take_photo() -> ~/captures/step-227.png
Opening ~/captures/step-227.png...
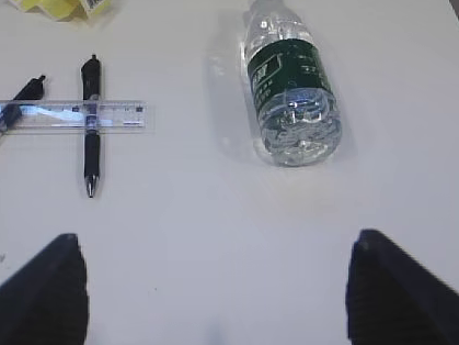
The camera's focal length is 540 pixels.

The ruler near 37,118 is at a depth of 42.5 centimetres.
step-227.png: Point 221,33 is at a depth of 50.5 centimetres.
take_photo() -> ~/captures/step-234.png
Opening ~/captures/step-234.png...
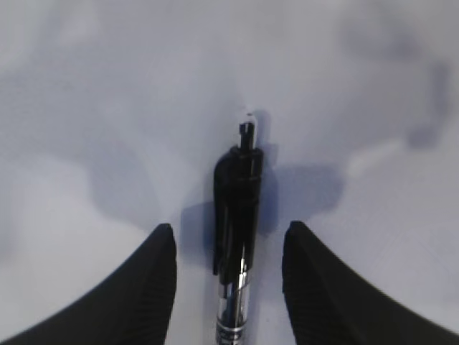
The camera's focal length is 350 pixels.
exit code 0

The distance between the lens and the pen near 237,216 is 11.8 centimetres.
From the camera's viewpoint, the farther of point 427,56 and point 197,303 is point 197,303.
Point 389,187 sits 12.6 centimetres from the camera.
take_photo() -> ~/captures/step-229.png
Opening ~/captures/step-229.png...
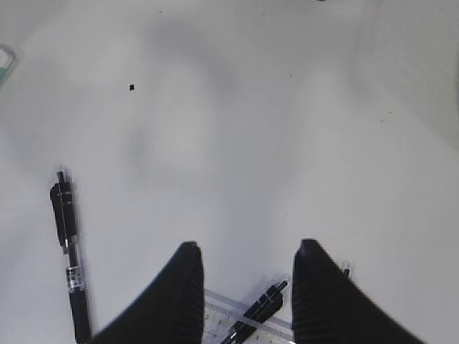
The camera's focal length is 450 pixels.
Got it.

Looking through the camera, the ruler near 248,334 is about 33.7 centimetres away.
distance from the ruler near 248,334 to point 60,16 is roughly 29.4 centimetres
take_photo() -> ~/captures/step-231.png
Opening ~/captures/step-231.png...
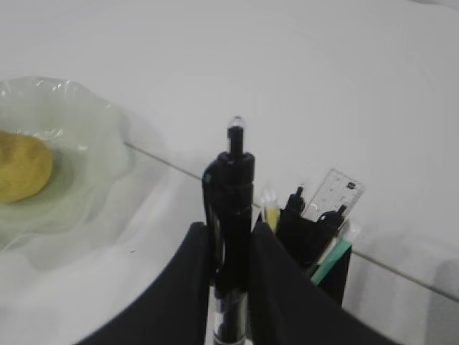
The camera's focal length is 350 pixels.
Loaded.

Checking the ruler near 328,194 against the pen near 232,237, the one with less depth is the pen.
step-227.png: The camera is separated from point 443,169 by 42.6 centimetres.
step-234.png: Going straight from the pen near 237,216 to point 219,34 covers 5.9 centimetres.
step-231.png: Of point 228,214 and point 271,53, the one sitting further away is point 271,53.
